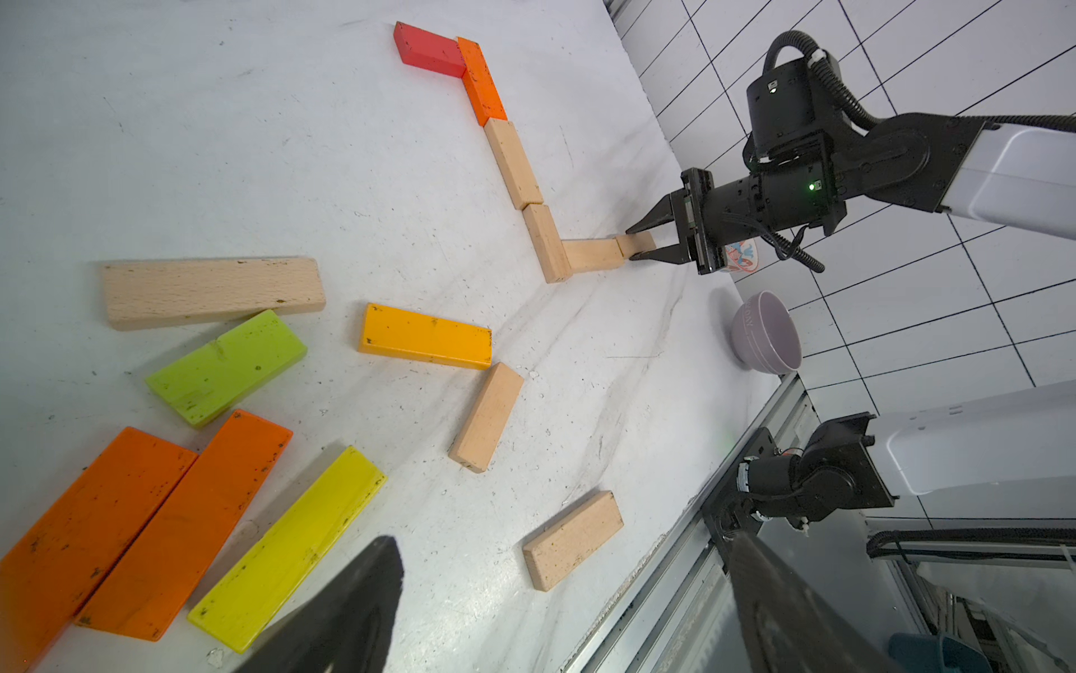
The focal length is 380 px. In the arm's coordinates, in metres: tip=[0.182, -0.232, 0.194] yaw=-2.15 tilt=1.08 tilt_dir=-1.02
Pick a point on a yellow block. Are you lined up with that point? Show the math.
Yellow block: at (241, 604)
Spot straight below the gripper: (370, 542)
Error right in the image ≈ -0.055 m
Error up in the image ≈ -0.023 m
Image right, in the arm's axes = (cos(yaw), sin(yaw)) = (cos(-2.15), sin(-2.15)) = (-0.547, -0.837)
Image up, in the arm's axes = (-sin(yaw), cos(yaw)) = (0.837, -0.547)
Move = error right × image right + error up × image up = -0.055 × (-0.547, -0.837) + (-0.023) × (0.837, -0.547) = (0.011, 0.059) m
Goal = tip + move = (0.182, -0.232) + (0.011, 0.059) = (0.193, -0.173) m
Length of the move = √(0.011² + 0.059²) = 0.060 m
Lined up (within 0.02 m)? 0.060 ≥ 0.02, so no
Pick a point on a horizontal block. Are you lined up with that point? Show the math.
Horizontal block: at (196, 290)
Spot straight below the gripper: (370, 542)
Error right in the image ≈ -0.111 m
Error up in the image ≈ 0.111 m
Image right, in the arm's axes = (cos(yaw), sin(yaw)) = (cos(-2.15), sin(-2.15)) = (-0.547, -0.837)
Image up, in the arm's axes = (-sin(yaw), cos(yaw)) = (0.837, -0.547)
Move = error right × image right + error up × image up = -0.111 × (-0.547, -0.837) + 0.111 × (0.837, -0.547) = (0.154, 0.032) m
Goal = tip + move = (0.182, -0.232) + (0.154, 0.032) = (0.336, -0.200) m
Length of the move = √(0.154² + 0.032²) = 0.157 m
Lined up (within 0.02 m)? 0.157 ≥ 0.02, so no
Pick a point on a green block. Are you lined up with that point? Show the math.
Green block: at (226, 370)
Spot straight below the gripper: (370, 542)
Error right in the image ≈ -0.088 m
Error up in the image ≈ 0.075 m
Image right, in the arm's axes = (cos(yaw), sin(yaw)) = (cos(-2.15), sin(-2.15)) = (-0.547, -0.837)
Image up, in the arm's axes = (-sin(yaw), cos(yaw)) = (0.837, -0.547)
Move = error right × image right + error up × image up = -0.088 × (-0.547, -0.837) + 0.075 × (0.837, -0.547) = (0.111, 0.033) m
Goal = tip + move = (0.182, -0.232) + (0.111, 0.033) = (0.293, -0.199) m
Length of the move = √(0.111² + 0.033²) = 0.116 m
Lined up (within 0.02 m)? 0.116 ≥ 0.02, so no
